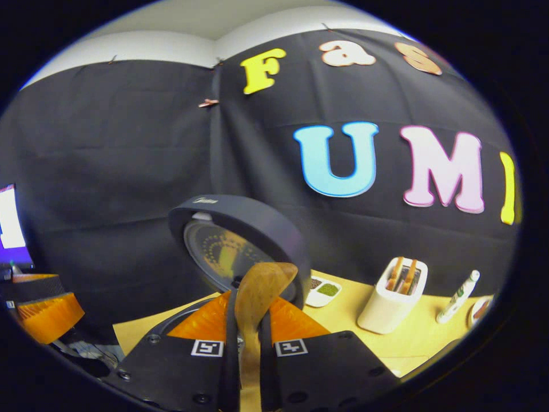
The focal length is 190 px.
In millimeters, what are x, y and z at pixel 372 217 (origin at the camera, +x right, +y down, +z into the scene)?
(375, 46, 623)

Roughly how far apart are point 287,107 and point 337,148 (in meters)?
0.311

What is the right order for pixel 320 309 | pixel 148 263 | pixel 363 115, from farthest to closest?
pixel 148 263
pixel 363 115
pixel 320 309

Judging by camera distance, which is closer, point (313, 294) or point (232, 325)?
point (232, 325)

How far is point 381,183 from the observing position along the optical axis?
0.582m

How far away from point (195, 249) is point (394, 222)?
2.151 feet

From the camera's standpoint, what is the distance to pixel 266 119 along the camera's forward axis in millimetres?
787

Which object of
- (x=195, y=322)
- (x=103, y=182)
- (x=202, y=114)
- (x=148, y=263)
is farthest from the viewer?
(x=202, y=114)

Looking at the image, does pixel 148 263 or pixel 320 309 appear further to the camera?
pixel 148 263

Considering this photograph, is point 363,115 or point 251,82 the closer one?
point 363,115

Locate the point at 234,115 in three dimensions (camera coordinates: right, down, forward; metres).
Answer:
(-0.202, -0.566, 0.879)

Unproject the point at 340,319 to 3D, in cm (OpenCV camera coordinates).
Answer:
(21.4, 37.2, 42.1)

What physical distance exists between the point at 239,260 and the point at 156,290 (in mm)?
1088

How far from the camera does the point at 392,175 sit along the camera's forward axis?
0.554 metres

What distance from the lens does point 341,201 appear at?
683 millimetres

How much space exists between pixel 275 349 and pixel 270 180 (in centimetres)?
77.6

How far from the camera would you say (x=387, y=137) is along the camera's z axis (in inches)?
20.76

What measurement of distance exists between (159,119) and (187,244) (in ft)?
3.271

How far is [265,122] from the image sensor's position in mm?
793

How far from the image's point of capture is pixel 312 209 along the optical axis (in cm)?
75.7

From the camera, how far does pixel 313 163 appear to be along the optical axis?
0.713m

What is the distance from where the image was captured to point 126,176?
2.455 ft

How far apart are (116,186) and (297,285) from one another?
1052 millimetres
